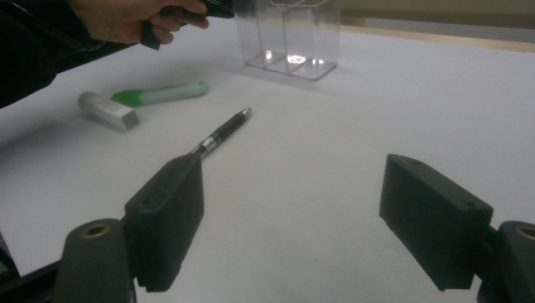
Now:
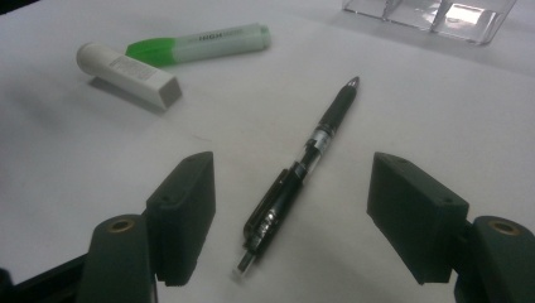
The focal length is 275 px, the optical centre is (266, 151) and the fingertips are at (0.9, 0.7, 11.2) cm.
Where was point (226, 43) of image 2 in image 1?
[176, 91]
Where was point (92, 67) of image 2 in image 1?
[86, 106]
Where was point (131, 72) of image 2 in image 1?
[108, 107]
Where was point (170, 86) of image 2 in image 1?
[130, 115]
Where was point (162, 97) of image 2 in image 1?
[123, 122]
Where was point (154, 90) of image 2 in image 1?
[119, 117]
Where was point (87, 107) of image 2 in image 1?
[79, 131]
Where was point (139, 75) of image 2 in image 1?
[112, 109]
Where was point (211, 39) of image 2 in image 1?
[166, 89]
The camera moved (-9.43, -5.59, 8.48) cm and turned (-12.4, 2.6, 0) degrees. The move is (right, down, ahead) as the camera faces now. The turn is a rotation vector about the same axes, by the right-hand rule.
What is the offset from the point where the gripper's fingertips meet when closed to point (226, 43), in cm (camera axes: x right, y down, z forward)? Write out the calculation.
Same point in image 1: (176, 91)
Lens distortion: small
Corrected for the turn = (176, 91) rotated by (12.4, -2.6, 0) degrees = (154, 23)
Disparity in x = 154 - 226 = -72 px
Pixels from centre = 154 - 266 = -112 px
Depth = (focal length * move right - pixels from centre * move ahead) / disparity = (275 * (-9.43) - (-112) * 8.48) / (-72) = (-2593.25 - (-949.76)) / (-72) = -1643.49 / (-72) = 22.8 cm
Right of the camera = (x - centre x) * depth / focal length = (226 - 266) * 22.8 / 275 = -3.3 cm
Down from the camera = (y - centre y) * depth / focal length = (43 - 151) * 22.8 / 275 = -9.0 cm
Offset = (right, down, depth) - fingertips = (-3.3, -9.0, 22.8) - (0.9, 0.7, 11.2) = (-4.2, -9.7, 11.6) cm
Would the fingertips close on that exact spot? no
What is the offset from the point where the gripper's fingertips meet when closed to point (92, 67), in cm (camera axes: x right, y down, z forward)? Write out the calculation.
Same point in image 1: (86, 106)
Lens distortion: small
Corrected for the turn = (86, 106) rotated by (12.4, -2.6, 0) degrees = (55, 39)
Disparity in x = 55 - 92 = -37 px
Pixels from centre = 55 - 266 = -211 px
Depth = (focal length * move right - pixels from centre * move ahead) / disparity = (275 * (-9.43) - (-211) * 8.48) / (-37) = (-2593.25 - (-1789.28)) / (-37) = -803.97 / (-37) = 21.7 cm
Right of the camera: about -13.9 cm
Down from the camera: about -6.7 cm
Offset = (right, down, depth) - fingertips = (-13.9, -6.7, 21.7) - (0.9, 0.7, 11.2) = (-14.8, -7.4, 10.5) cm
Would the fingertips close on that exact spot? no
